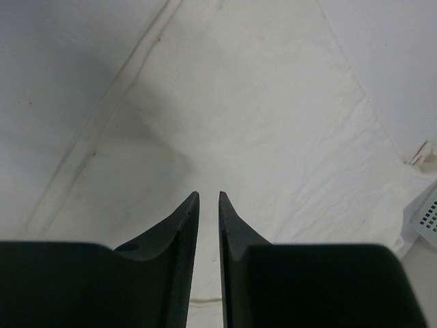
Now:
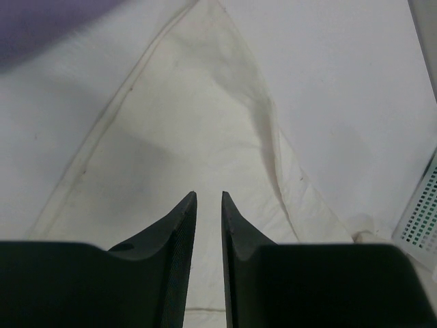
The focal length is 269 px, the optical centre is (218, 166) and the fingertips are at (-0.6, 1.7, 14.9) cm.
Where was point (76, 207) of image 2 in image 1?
[83, 197]
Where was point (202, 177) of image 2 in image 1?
[235, 159]
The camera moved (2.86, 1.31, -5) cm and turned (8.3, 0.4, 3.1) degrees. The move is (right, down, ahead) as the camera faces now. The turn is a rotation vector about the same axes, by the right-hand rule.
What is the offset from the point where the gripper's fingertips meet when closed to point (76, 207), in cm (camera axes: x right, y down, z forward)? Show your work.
In image 1: (83, 197)
Lens distortion: small
Without the rotation = (83, 197) rotated by (-8.3, -0.4, -3.1) degrees = (80, 245)
Parallax in y = 245 - 207 = 38 px
Pixels from centre = 245 - 166 = 79 px
Depth = (focal length × move down - pixels from centre × move ahead) / parallax = (269 × 1.31 - 79 × (-5)) / 38 = (352.39 - (-395)) / 38 = 747.39 / 38 = 19.7 cm
Right of the camera = (x - centre x) × depth / focal length = (76 - 218) × 19.7 / 269 = -10.4 cm
Down from the camera = (y - centre y) × depth / focal length = (207 - 166) × 19.7 / 269 = 3.0 cm
Offset = (right, down, depth) - fingertips = (-10.4, 3.0, 19.7) - (-0.6, 1.7, 14.9) = (-9.8, 1.3, 4.8) cm
Between the fingers? no
